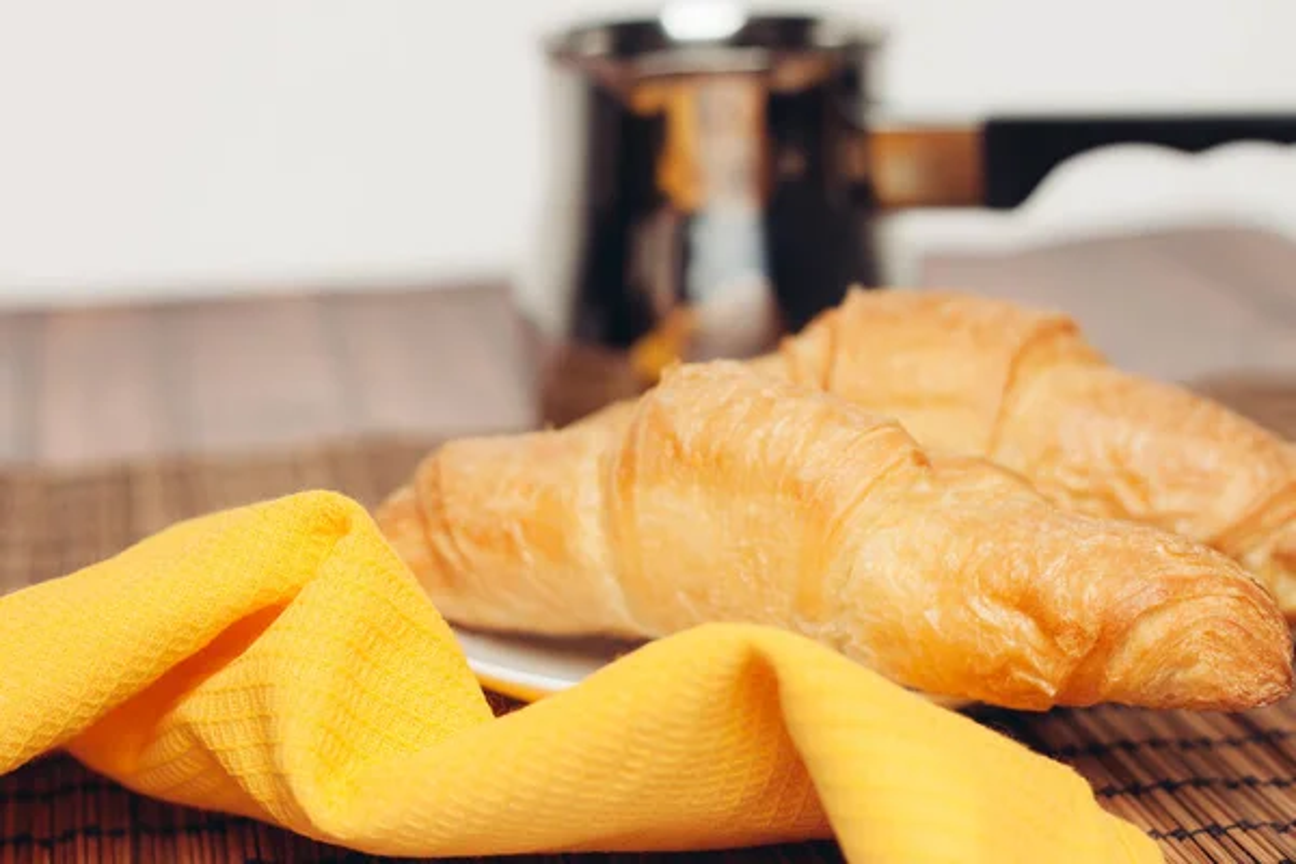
| the croissant seen at (828, 549) overall length | 5.3 inches |
| est. distance the white saucer seen at (556, 662) to the croissant seen at (828, 549) | 1.8 inches |
| the white saucer seen at (556, 662) depth estimate | 17.1 inches |
